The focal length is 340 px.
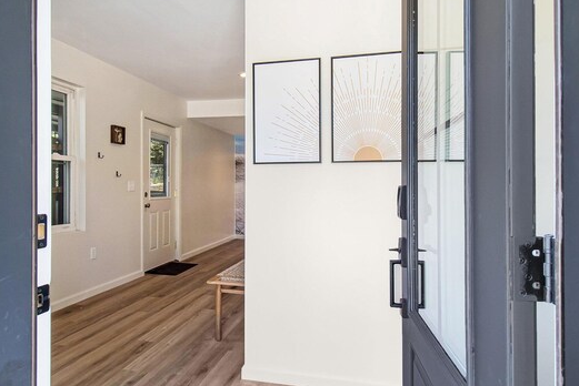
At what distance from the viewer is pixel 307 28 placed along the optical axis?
1.95 metres

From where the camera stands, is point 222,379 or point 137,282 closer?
point 222,379

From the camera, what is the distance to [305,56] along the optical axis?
6.39ft

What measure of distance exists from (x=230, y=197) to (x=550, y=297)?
281 inches

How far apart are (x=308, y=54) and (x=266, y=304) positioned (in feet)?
4.87

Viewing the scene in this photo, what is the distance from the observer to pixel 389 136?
184cm

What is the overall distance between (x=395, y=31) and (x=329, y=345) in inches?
70.4

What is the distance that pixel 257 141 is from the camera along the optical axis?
1998 millimetres

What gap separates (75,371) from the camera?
6.83 feet

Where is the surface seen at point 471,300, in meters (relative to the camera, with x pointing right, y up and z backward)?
(0.32, -0.19, -0.60)

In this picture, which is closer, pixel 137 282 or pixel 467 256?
pixel 467 256

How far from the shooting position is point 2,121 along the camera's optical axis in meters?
0.56

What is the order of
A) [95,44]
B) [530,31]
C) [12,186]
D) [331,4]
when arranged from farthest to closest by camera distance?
[95,44]
[331,4]
[12,186]
[530,31]

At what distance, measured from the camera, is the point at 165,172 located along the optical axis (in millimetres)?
5044

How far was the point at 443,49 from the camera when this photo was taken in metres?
0.84

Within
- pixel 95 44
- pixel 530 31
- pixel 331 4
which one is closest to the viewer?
pixel 530 31

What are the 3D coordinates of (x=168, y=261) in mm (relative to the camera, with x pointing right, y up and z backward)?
(-1834, -1036, -5040)

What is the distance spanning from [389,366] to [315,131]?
1.38 m

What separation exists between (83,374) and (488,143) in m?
2.50

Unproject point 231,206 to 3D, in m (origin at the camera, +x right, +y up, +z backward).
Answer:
(-1.29, -0.31, -7.45)

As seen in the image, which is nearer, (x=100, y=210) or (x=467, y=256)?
(x=467, y=256)

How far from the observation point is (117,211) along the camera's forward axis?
393 cm

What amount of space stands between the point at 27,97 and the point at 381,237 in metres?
1.66
